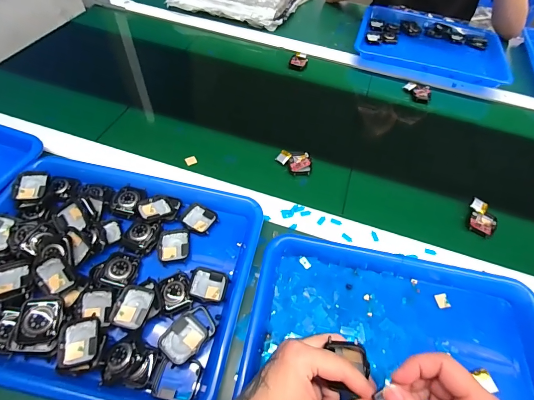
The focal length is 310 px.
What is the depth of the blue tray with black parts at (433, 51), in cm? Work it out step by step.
Edge pixels: (358, 29), (510, 64)
Actual size ≈ 38.9 cm
Size in pixels = √((510 − 358)² + (64 − 29)²) = 156 px
Distance from the camera = focal length × actual size / size in pixels = 310 × 38.9 / 156 = 77.3 cm
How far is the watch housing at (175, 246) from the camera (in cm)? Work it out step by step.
Edge pixels: (173, 230), (173, 261)
Actual size ≈ 4.0 cm
Size in pixels = 261 − 230 = 31 px
Distance from the camera = focal length × actual size / size in pixels = 310 × 4.0 / 31 = 40.0 cm
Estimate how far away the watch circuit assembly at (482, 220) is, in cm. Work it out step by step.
Edge pixels: (482, 200), (482, 236)
Actual size ≈ 5.3 cm
Size in pixels = 236 − 200 = 36 px
Distance from the camera = focal length × actual size / size in pixels = 310 × 5.3 / 36 = 45.6 cm
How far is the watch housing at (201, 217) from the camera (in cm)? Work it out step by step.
Edge pixels: (185, 210), (211, 227)
Actual size ≈ 4.1 cm
Size in pixels = √((211 − 185)² + (227 − 210)²) = 31 px
Distance from the camera = focal length × actual size / size in pixels = 310 × 4.1 / 31 = 41.0 cm
